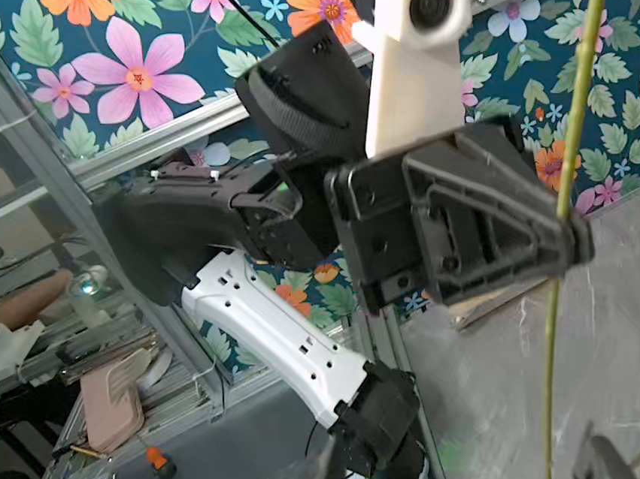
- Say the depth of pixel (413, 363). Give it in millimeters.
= 747
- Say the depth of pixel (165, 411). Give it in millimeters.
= 949
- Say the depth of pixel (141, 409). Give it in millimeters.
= 979
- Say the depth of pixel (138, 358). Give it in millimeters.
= 1063
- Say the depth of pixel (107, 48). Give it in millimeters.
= 710
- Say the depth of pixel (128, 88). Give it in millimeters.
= 735
